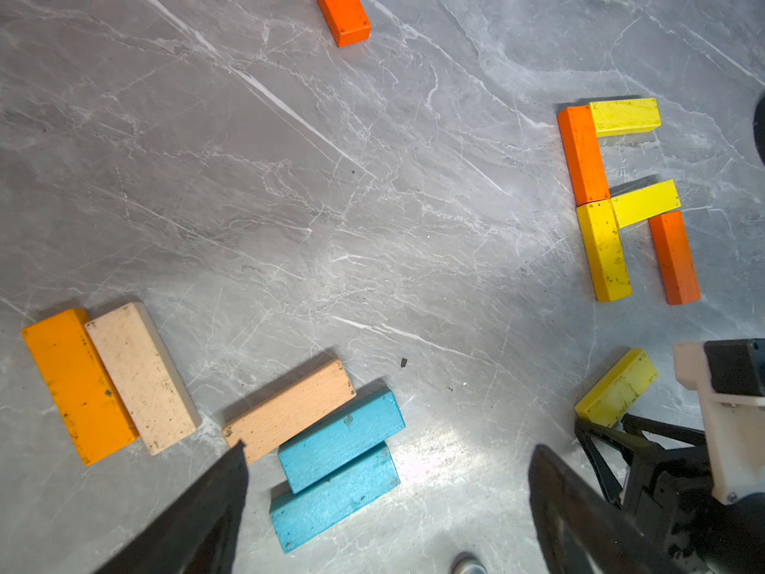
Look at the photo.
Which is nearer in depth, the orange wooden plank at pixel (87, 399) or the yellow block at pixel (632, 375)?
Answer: The orange wooden plank is in front.
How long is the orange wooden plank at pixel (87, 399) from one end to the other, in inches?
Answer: My estimate is 3.4 inches.
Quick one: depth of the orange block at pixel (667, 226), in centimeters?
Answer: I'd say 33.2 centimeters.
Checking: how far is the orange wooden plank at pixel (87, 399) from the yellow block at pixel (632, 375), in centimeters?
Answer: It's about 42.9 centimeters.
